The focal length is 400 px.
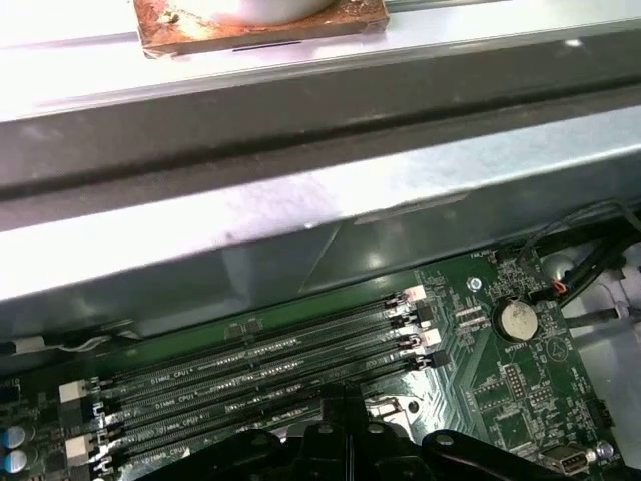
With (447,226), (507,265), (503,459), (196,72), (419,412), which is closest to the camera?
(503,459)

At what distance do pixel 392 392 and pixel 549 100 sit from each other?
6.23 inches

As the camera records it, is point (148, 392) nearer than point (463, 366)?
Yes

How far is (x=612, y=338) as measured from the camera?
8.91 inches

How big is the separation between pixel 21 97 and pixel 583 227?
0.337 m

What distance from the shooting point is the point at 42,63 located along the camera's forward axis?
22.4 centimetres

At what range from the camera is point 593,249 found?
0.786 feet

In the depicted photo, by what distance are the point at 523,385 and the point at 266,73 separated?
227mm

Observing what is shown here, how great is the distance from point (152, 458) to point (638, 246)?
277 millimetres

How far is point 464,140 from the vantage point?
0.050 meters

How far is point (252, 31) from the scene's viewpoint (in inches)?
9.49

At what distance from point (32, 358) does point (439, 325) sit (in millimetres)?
175

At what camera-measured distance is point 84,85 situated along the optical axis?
225mm

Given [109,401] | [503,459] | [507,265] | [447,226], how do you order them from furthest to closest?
[507,265] → [109,401] → [447,226] → [503,459]

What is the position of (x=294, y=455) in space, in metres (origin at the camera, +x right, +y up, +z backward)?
(-0.006, -0.056, -0.104)

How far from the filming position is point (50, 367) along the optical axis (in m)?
0.168

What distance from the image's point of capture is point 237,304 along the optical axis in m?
0.165

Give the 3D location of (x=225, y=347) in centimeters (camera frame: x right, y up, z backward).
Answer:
(-4.2, -4.6, -17.9)

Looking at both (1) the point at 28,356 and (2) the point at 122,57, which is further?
(2) the point at 122,57

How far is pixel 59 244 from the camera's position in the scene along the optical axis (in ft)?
0.129

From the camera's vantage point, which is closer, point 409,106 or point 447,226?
point 409,106

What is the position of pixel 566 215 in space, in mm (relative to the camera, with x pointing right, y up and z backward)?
(114, 13, -180)

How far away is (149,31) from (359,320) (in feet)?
0.668
